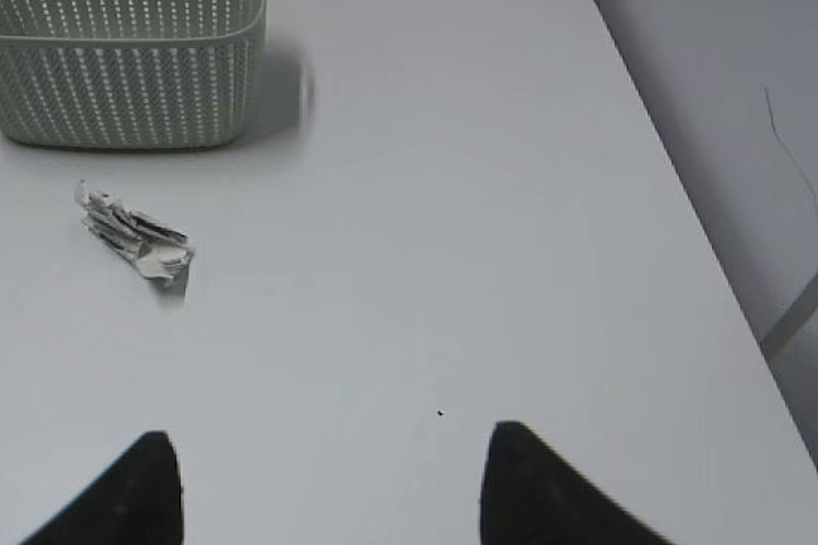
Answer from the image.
1. Is the basket at (65, 74) on the left or right of the gripper as seen in the photo?
Left.
2. For alignment with the basket at (65, 74), how much vertical motion in the tool frame does the gripper need? Measure in m.
Up: 0.030 metres.
3. Question for the scene: gripper goes 0.7 metres ahead in its facing direction — is the basket at (65, 74) still beyond it?
No.
